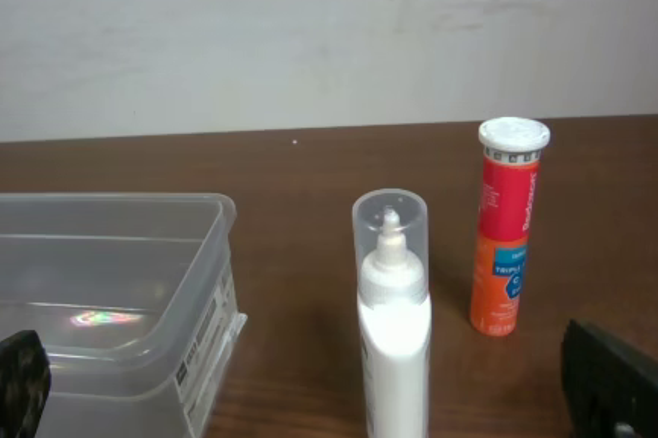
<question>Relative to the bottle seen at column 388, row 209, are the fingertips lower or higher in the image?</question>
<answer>Lower.</answer>
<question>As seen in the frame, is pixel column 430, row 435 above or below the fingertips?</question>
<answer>Below.</answer>
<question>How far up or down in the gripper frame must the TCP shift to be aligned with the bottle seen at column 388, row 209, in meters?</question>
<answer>0.03 meters down.</answer>
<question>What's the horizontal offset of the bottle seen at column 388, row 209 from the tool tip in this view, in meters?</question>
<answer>0.04 meters right.</answer>
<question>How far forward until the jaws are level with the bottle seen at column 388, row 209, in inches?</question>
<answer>4 inches.</answer>
